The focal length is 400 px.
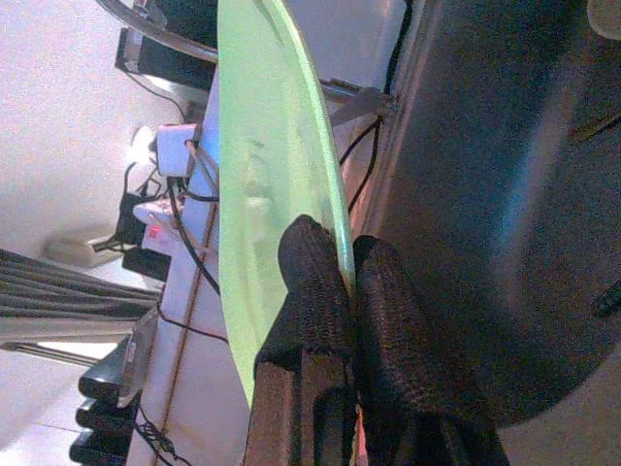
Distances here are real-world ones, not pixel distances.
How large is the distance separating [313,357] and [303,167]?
99 millimetres

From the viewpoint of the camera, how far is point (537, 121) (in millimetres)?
452

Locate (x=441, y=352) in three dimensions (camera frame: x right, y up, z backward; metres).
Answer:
(0.020, -0.018, -0.063)

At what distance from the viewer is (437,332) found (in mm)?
66

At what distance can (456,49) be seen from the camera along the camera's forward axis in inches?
17.46

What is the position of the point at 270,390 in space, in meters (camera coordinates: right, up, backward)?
(-0.007, -0.023, -0.061)

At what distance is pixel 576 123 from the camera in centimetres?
42.0

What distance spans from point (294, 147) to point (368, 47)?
456 millimetres

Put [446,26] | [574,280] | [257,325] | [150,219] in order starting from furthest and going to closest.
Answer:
[150,219], [446,26], [574,280], [257,325]

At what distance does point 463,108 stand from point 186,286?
423mm

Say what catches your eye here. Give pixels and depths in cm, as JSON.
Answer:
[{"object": "green plate", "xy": [262, 184], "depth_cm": 18.8}]

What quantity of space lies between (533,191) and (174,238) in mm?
455

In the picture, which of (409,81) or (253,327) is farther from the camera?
(409,81)

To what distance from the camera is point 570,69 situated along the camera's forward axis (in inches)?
17.05

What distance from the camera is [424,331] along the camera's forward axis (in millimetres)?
66

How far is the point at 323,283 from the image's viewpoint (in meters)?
0.075

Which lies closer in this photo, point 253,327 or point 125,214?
point 253,327

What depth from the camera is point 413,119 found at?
458 millimetres
